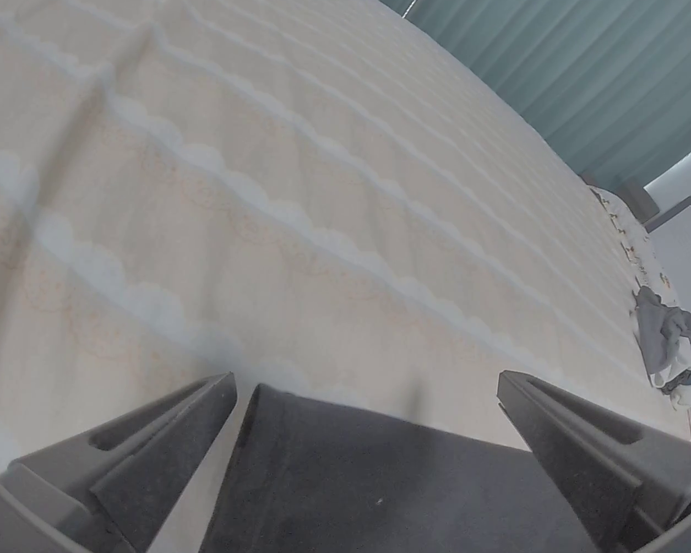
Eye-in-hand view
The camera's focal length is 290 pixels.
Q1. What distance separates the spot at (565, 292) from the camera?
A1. Its depth is about 29.9 cm.

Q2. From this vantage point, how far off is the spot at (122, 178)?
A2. The depth is 10.8 cm.

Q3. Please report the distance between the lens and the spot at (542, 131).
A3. About 125.7 cm from the camera.

